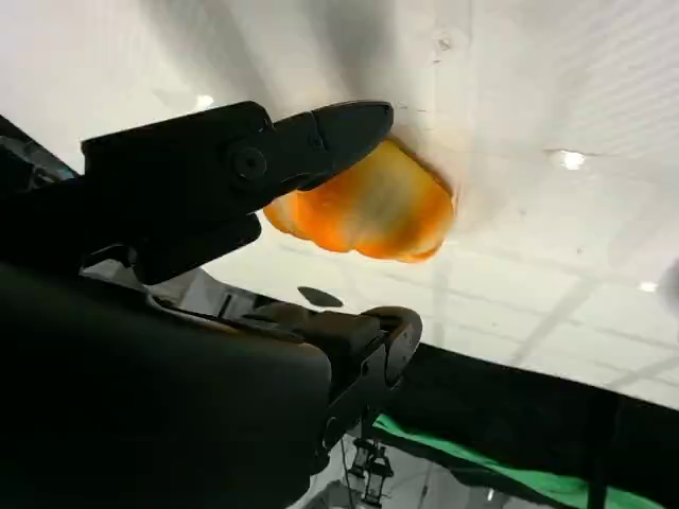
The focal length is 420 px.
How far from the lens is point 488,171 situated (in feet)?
0.62

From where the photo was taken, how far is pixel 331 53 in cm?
16.2

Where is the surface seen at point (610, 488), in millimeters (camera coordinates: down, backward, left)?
(385, -688, -453)

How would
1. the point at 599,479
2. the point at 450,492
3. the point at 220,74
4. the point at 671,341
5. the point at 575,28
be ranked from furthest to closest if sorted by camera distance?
the point at 450,492 → the point at 599,479 → the point at 671,341 → the point at 220,74 → the point at 575,28

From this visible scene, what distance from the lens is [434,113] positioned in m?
0.17

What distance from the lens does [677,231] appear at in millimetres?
178

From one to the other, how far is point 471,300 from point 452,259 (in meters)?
0.07

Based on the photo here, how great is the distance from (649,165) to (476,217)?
0.09 meters

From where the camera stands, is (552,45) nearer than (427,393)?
Yes

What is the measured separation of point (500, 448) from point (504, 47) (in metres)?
0.81

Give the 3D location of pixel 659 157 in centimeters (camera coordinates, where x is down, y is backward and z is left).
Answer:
(-3.6, -14.6, -11.4)

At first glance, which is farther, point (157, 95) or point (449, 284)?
point (449, 284)

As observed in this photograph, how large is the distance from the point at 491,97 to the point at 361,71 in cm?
5.1

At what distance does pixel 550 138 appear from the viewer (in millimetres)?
157

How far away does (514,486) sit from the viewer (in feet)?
3.43

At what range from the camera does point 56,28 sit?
22.1 centimetres

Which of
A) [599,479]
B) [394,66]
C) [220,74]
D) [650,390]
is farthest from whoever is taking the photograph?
[599,479]

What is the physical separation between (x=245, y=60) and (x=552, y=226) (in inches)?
6.59

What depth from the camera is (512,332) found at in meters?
0.38

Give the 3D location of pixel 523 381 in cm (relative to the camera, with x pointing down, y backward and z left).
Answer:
(23.6, -79.4, -35.3)

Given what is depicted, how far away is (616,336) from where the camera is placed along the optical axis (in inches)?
11.87

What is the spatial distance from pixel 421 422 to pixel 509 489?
0.45 metres

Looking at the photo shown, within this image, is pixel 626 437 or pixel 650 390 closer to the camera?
pixel 650 390
